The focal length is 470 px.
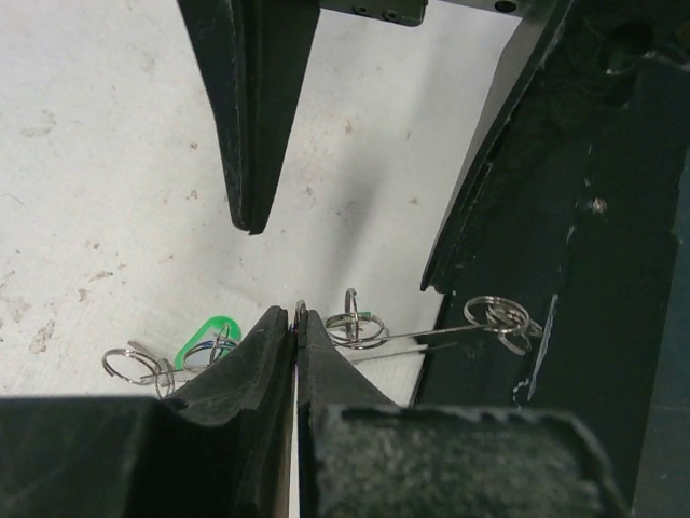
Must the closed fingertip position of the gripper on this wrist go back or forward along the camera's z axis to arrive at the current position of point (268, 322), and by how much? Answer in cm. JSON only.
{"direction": "back", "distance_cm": 2.3}

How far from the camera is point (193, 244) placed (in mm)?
300

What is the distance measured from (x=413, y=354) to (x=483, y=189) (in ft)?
0.625

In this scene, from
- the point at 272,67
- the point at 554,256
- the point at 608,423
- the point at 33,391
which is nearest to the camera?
the point at 272,67

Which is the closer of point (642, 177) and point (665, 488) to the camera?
point (665, 488)

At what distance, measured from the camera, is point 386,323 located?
0.974ft

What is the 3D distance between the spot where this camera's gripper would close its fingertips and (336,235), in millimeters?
165

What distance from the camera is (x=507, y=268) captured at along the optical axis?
0.312 meters

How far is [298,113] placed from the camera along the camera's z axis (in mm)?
333

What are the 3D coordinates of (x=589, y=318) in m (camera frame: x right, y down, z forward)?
(0.155, 0.038, 0.306)

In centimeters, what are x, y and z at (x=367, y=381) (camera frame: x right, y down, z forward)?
(0.4, 2.3, 8.8)

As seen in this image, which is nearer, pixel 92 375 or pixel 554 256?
pixel 92 375

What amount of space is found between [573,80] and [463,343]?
0.721ft

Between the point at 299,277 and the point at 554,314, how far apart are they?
0.540 feet

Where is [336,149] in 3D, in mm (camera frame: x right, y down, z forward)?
(-6, -76, 327)

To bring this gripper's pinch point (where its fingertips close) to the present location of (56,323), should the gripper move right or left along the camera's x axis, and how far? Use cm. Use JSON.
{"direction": "left", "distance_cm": 16.5}

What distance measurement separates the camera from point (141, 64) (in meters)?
0.335

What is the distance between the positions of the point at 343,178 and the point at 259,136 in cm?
19.5

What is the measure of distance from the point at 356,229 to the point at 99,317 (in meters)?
0.174

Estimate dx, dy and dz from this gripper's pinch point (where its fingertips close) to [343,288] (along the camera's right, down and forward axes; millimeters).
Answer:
(15, 0, 154)

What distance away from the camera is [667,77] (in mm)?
363

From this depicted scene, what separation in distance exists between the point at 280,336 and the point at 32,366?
23.9 cm

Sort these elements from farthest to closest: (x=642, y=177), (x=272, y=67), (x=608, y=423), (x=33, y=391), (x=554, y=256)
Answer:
(x=642, y=177)
(x=554, y=256)
(x=608, y=423)
(x=33, y=391)
(x=272, y=67)

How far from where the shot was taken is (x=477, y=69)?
0.354 meters

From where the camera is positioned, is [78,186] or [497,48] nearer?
[78,186]

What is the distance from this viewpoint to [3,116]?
0.315 metres

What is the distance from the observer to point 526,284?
0.310 m
